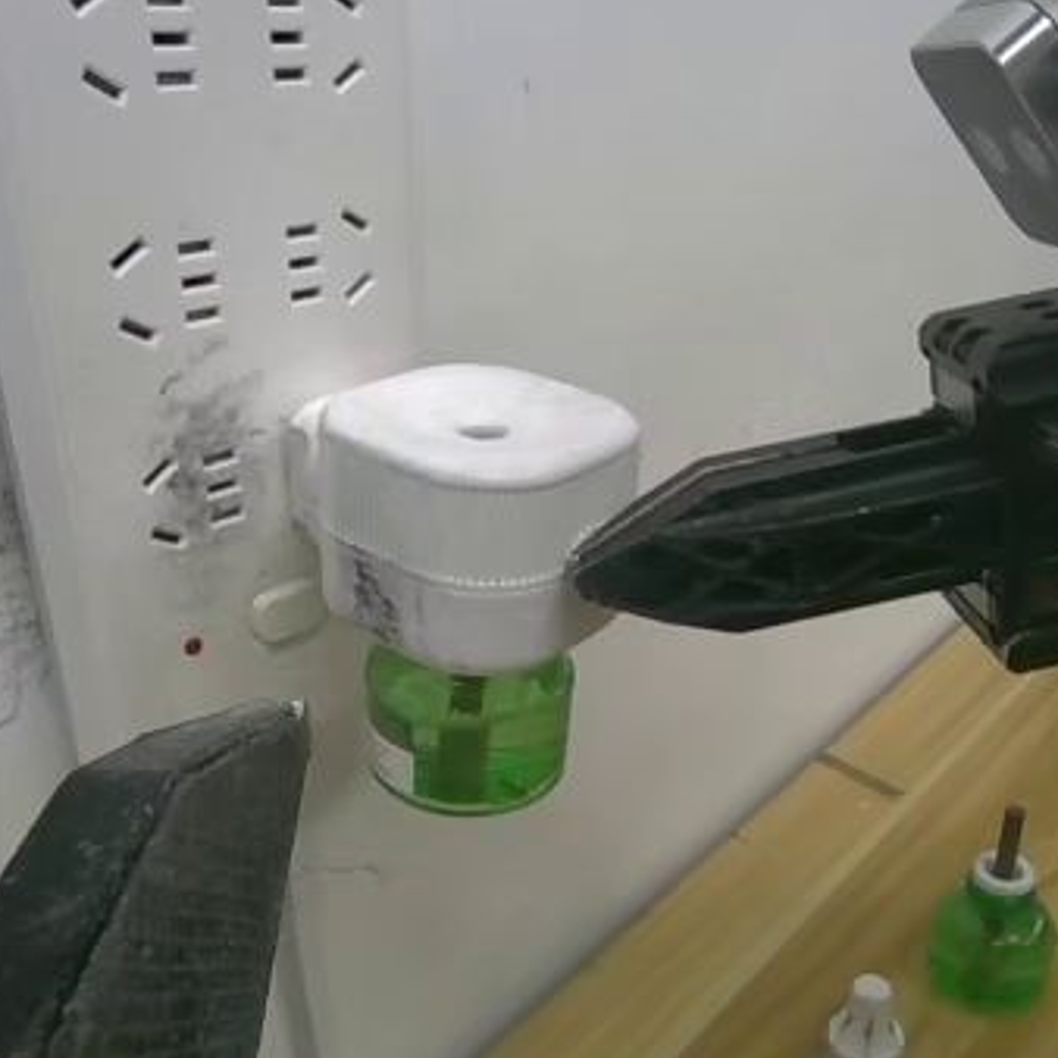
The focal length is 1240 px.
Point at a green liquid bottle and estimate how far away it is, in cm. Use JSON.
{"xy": [464, 746], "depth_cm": 23.4}
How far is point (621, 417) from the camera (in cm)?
23.0
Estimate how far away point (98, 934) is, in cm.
6.4
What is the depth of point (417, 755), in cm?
23.5
